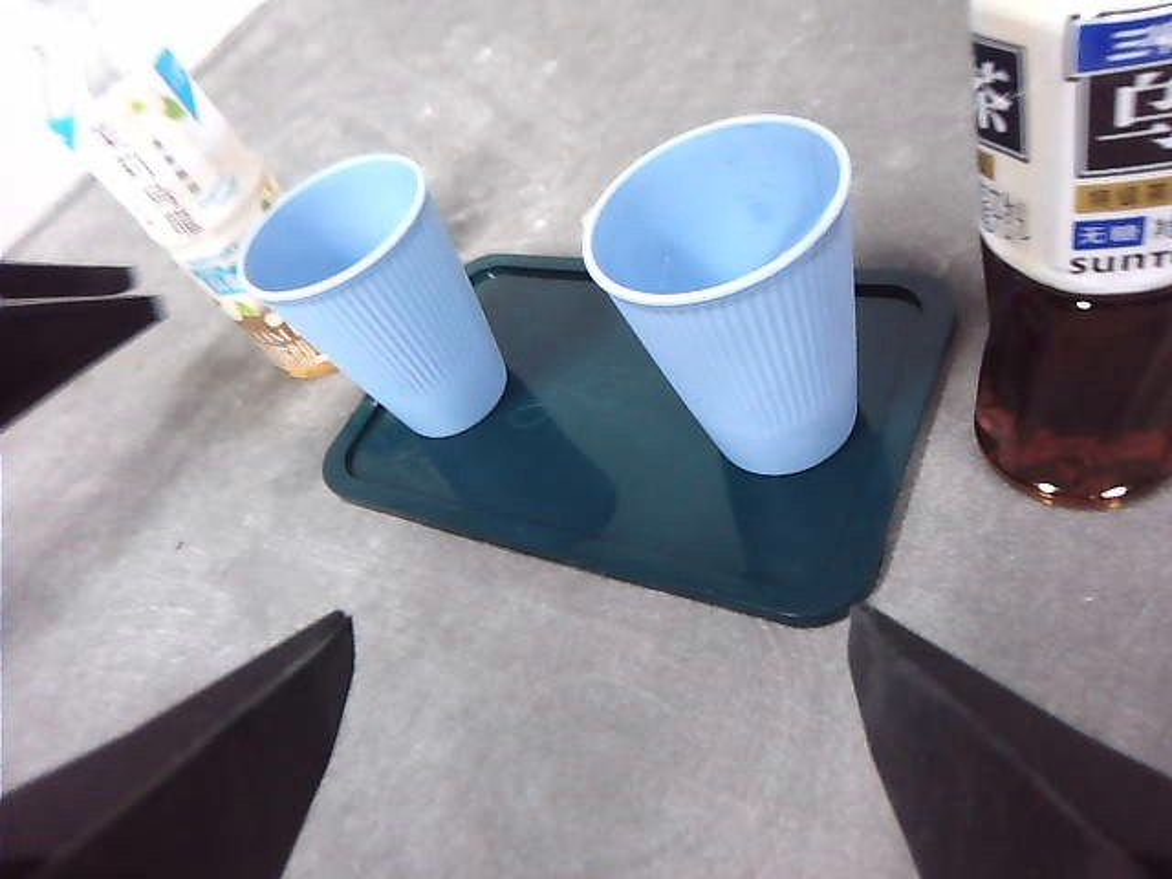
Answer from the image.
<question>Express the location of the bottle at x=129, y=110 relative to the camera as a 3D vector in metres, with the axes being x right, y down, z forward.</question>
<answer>(-0.198, -0.137, 0.349)</answer>
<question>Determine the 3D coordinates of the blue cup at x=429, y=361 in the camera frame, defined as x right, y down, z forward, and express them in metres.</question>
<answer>(-0.073, -0.032, 0.354)</answer>
